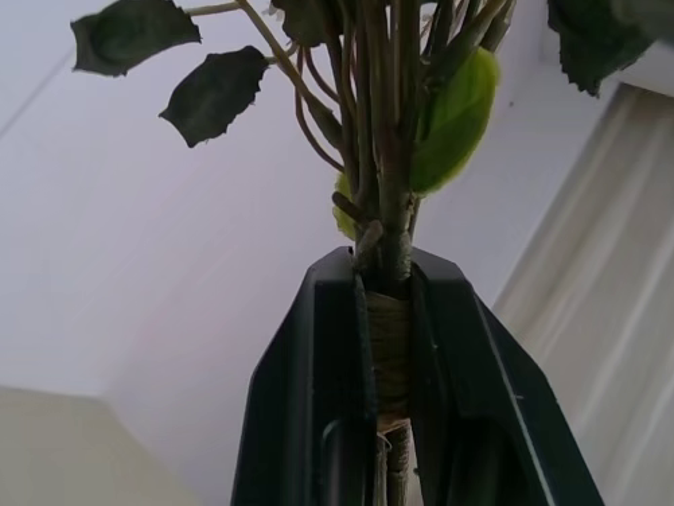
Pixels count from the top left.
Would the spot at pixel x=215, y=62 be more than 0.08m from the camera in this shot? Reply YES or NO. YES.
Tell me the distance between the camera and the spot at pixel x=443, y=69. The spot at pixel x=443, y=69 appears at a camera distance of 0.084m.
Give me the depth of the spot at pixel x=642, y=477. The distance from the camera to the spot at pixel x=642, y=477 is 0.992m.
Is the spot at pixel x=637, y=195 in excess of 0.7m from the lens? Reply YES or NO. YES.
Give the depth of the spot at pixel x=576, y=308 relative to the camera. The z-distance from the camera to the spot at pixel x=576, y=308 is 1.130m.
Give me the depth of the spot at pixel x=600, y=245. The estimated depth of the spot at pixel x=600, y=245 from the camera is 1.168m.
